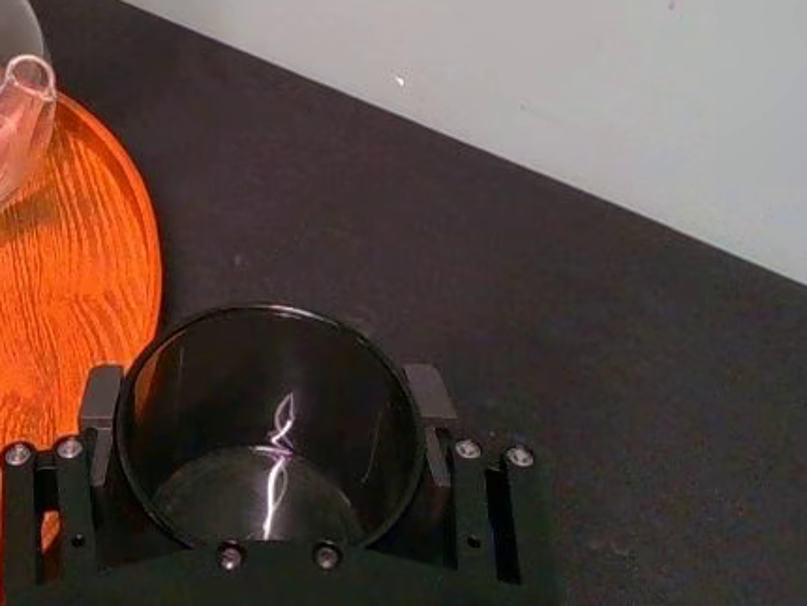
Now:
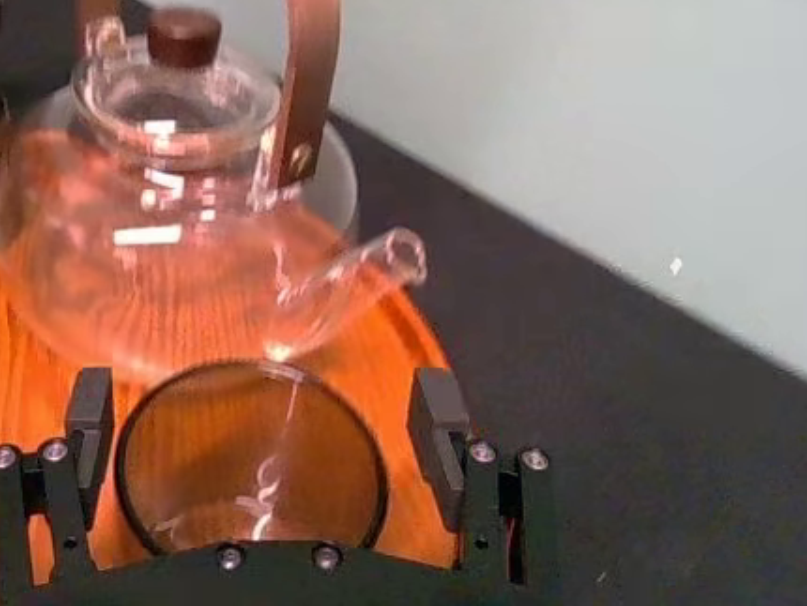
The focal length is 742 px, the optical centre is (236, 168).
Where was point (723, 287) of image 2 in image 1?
[438, 90]
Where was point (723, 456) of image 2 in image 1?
[422, 234]
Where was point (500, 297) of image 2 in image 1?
[234, 133]
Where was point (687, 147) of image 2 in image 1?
out of view
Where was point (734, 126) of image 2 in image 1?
out of view
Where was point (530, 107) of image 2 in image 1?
out of view
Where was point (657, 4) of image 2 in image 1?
out of view
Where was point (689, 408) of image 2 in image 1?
[399, 199]
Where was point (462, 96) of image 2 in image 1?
out of view
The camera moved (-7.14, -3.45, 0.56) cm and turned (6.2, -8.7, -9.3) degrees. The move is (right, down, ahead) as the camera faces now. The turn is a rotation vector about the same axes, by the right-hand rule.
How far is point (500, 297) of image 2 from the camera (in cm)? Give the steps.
Same point in image 1: (234, 133)
Lens distortion: small
Corrected for the turn = (234, 133) rotated by (-6.2, 8.7, 9.3) degrees = (346, 223)
Disparity in x = 346 - 500 = -154 px
Pixels from centre = 346 - 236 = 110 px
Depth = (focal length · move right - pixels from centre · move ahead) / disparity = (742 · (-7.14) - 110 · 0.56) / (-154) = (-5297.88 - 61.6) / (-154) = -5359.48 / (-154) = 34.8 cm
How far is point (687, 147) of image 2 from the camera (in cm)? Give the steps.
Same point in image 1: out of view, so can't triangulate
Estimated depth ≈ 33.7 cm
